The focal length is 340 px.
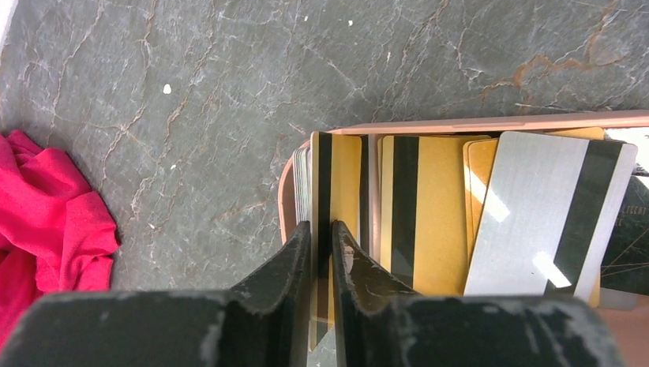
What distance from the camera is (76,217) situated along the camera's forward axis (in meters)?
0.272

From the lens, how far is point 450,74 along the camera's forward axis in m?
0.168

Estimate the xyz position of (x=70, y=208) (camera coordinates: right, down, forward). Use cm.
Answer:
(-20.3, 2.0, 27.1)

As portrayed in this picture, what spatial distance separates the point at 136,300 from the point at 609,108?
188mm

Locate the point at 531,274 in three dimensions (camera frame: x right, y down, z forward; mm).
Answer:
(97, 42, 157)

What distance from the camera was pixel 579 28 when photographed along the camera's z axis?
14.5 centimetres

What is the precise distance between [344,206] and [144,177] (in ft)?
0.610

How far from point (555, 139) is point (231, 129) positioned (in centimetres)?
17.9

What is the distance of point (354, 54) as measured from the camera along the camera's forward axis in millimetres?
183

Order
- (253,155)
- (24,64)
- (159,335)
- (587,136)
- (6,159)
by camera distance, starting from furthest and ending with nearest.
(24,64)
(6,159)
(253,155)
(587,136)
(159,335)

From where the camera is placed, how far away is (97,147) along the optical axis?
278mm

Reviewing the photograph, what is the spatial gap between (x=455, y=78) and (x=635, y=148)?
0.254 ft

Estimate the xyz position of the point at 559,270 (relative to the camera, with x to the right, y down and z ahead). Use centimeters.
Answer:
(10.7, 3.9, 15.3)

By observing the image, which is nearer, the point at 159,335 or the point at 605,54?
the point at 159,335

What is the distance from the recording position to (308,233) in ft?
0.407

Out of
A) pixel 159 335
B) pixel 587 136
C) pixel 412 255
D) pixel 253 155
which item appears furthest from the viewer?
pixel 253 155

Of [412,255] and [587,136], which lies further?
[412,255]

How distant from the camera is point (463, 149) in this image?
0.158 metres

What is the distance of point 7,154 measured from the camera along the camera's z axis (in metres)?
0.267

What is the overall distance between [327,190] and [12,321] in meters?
0.340

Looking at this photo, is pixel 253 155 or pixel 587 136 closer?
pixel 587 136

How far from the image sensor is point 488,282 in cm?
16.5

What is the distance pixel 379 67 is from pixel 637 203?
129 mm
